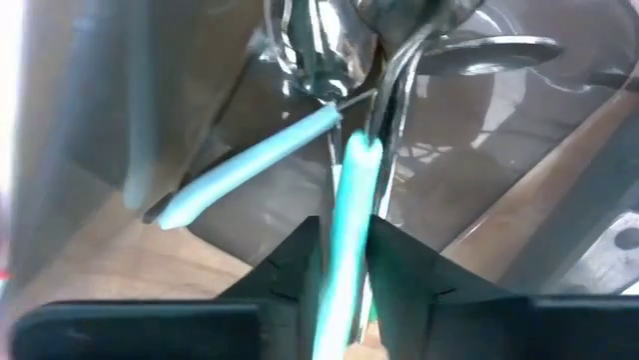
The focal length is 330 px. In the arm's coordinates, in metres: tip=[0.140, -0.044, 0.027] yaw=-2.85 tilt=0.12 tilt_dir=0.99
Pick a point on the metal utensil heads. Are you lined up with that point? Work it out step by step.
Metal utensil heads: pixel (329, 41)
Where the gripper would land: (349, 233)
Error right in the picture ≈ -0.008 m
Error up in the picture ≈ 0.059 m
Picture right, in the arm's axes = (cos(yaw), sin(yaw)) = (cos(-2.85), sin(-2.85)) = (-0.958, -0.287)
Picture up, in the arm's axes = (-sin(yaw), cos(yaw)) = (0.287, -0.958)
Move = error right * picture right + error up * picture up = -0.008 * (-0.958, -0.287) + 0.059 * (0.287, -0.958) = (0.025, -0.054) m
Target = tip + move = (0.140, -0.044) + (0.025, -0.054) = (0.165, -0.098) m
Length of the move = sqrt(0.025^2 + (-0.054)^2) = 0.060 m
Lined up (within 0.02 m)? 0.060 >= 0.02, so no
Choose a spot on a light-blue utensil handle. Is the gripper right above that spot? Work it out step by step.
Light-blue utensil handle: pixel (344, 201)
Where the gripper would land: (349, 233)
Error right in the picture ≈ -0.002 m
Error up in the picture ≈ 0.015 m
Picture right, in the arm's axes = (cos(yaw), sin(yaw)) = (cos(-2.85), sin(-2.85)) = (-0.958, -0.287)
Picture up, in the arm's axes = (-sin(yaw), cos(yaw)) = (0.287, -0.958)
Move = error right * picture right + error up * picture up = -0.002 * (-0.958, -0.287) + 0.015 * (0.287, -0.958) = (0.006, -0.014) m
Target = tip + move = (0.140, -0.044) + (0.006, -0.014) = (0.146, -0.058) m
Length of the move = sqrt(0.006^2 + (-0.014)^2) = 0.015 m
Lined up (within 0.02 m)? 0.015 < 0.02, so yes
